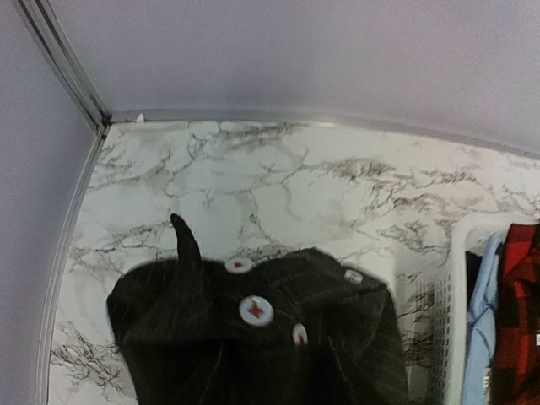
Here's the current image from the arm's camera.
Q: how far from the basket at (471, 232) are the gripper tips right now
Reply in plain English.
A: About 22 cm.
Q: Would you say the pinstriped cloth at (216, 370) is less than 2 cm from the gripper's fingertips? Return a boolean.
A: False
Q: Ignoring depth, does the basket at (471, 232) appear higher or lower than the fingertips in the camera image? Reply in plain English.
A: In the camera image, the basket at (471, 232) appears higher than the fingertips.
